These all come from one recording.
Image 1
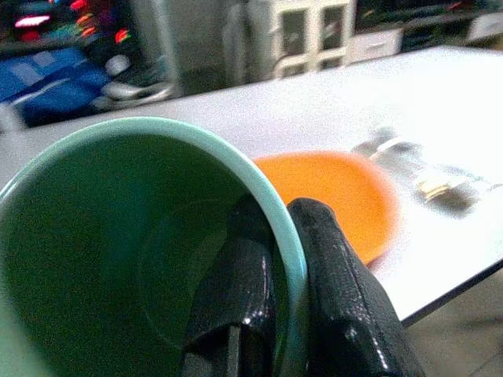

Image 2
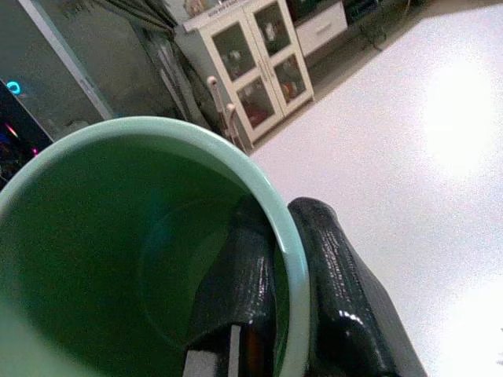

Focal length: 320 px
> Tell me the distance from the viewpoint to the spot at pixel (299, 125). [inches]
24.9
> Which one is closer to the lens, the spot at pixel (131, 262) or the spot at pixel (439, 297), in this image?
spot at pixel (131, 262)
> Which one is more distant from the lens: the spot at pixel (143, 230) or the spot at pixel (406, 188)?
spot at pixel (406, 188)
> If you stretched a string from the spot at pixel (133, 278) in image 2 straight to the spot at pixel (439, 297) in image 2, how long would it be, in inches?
9.9
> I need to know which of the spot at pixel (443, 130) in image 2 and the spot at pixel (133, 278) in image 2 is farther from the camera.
spot at pixel (443, 130) in image 2
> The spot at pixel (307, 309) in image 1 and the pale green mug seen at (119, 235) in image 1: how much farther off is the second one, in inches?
2.3
